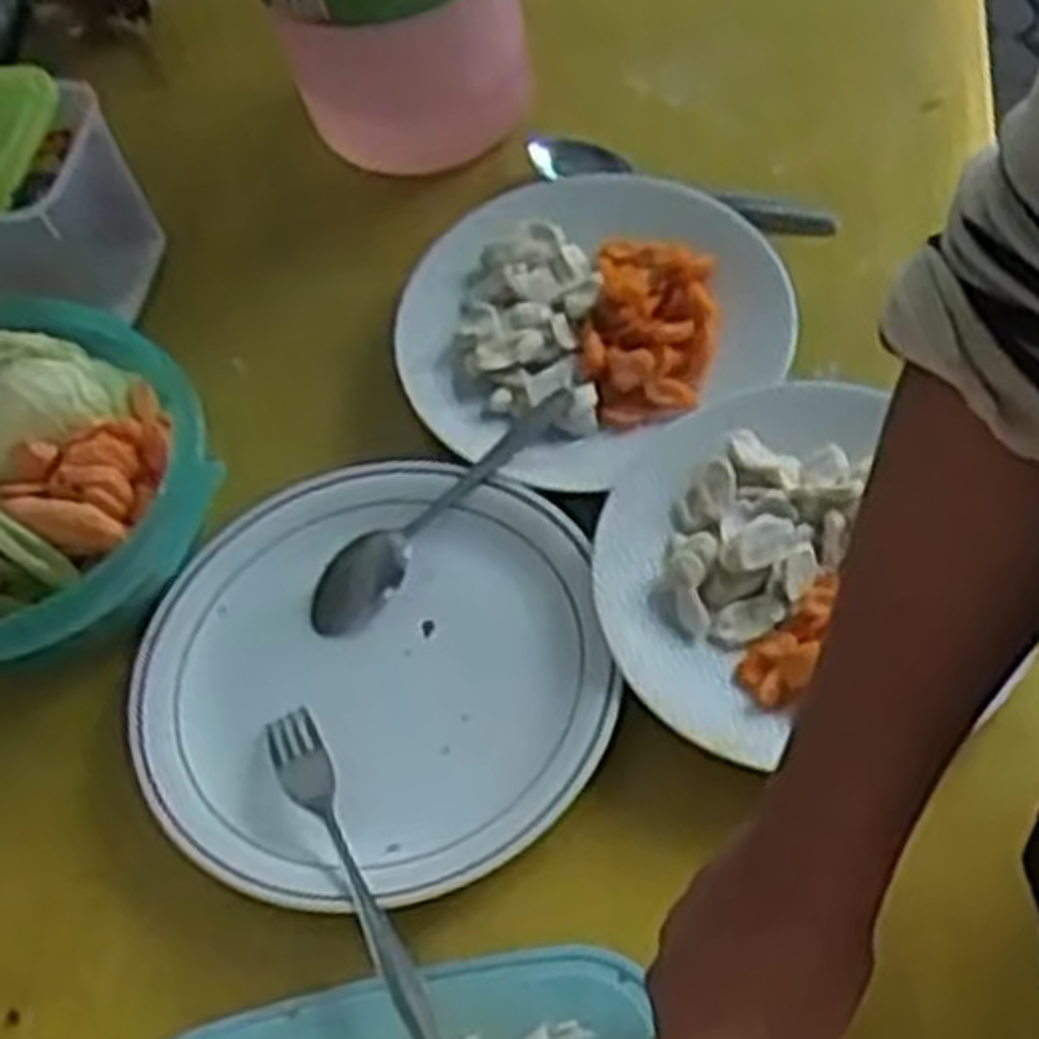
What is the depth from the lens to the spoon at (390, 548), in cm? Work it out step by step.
Edge pixels: (566, 383), (317, 636)
Physical size parallel to the image plane ≈ 17.2 cm
Apparent size = √((566 − 317)² + (636 − 383)²) = 355 px
Focal length ≈ 1460 px
Depth = focal length × physical size / apparent size = 1460 × 17.2 / 355 = 70.7 cm
